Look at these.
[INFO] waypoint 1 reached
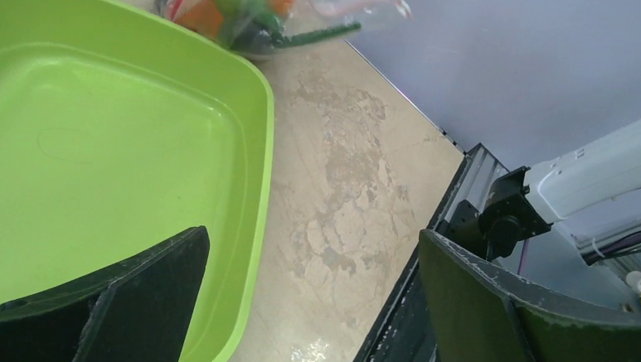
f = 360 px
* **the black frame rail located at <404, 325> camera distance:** 42 centimeters
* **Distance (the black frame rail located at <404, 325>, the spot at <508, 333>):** 38 centimeters
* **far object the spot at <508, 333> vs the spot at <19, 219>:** The spot at <19, 219>
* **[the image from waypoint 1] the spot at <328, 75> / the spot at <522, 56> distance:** 35 centimeters
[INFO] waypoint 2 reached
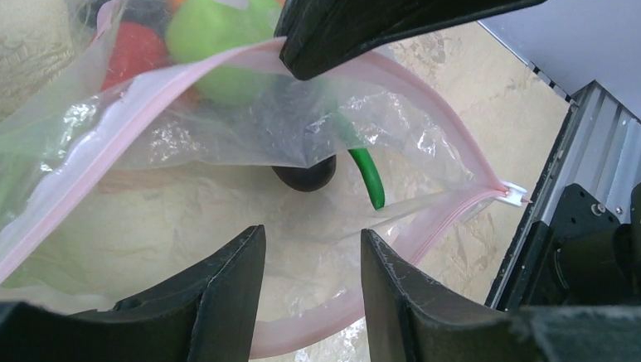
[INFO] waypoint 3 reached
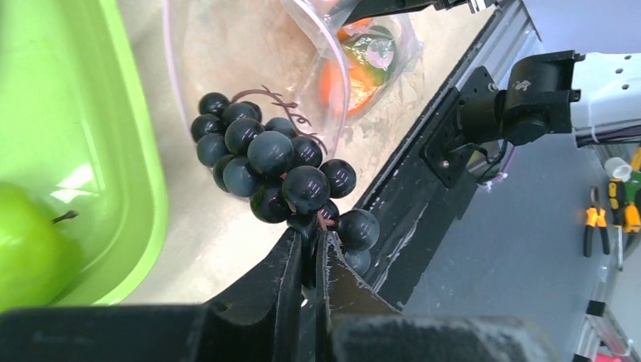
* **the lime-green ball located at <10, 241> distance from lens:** 18 centimeters
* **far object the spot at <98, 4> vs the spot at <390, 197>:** The spot at <390, 197>
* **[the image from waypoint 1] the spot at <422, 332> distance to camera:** 43 centimeters
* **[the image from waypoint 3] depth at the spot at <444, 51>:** 50 centimeters
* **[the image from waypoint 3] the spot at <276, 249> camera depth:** 11 centimeters
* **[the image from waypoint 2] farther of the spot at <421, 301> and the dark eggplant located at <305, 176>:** The dark eggplant located at <305, 176>
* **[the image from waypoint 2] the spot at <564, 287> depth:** 31 centimeters
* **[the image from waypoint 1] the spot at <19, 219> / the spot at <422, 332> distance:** 42 centimeters
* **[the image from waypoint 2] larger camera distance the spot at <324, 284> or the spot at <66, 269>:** The spot at <324, 284>
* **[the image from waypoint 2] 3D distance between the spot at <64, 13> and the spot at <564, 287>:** 48 centimeters
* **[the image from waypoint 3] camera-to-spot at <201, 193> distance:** 31 centimeters
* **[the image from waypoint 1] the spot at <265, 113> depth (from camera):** 40 centimeters
